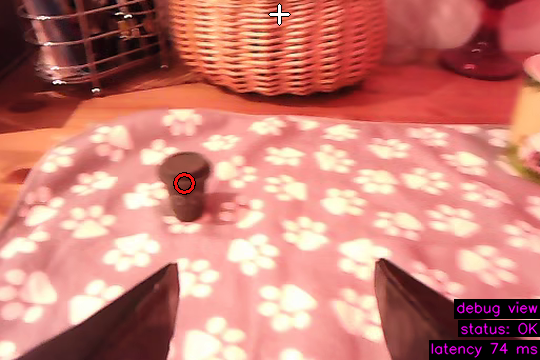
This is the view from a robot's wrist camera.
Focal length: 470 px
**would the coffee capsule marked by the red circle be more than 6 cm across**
no

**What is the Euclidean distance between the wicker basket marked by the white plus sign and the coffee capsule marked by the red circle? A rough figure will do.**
approximately 20 cm

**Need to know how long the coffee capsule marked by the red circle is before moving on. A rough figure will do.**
approximately 5 cm

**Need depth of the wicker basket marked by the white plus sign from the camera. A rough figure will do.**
approximately 42 cm

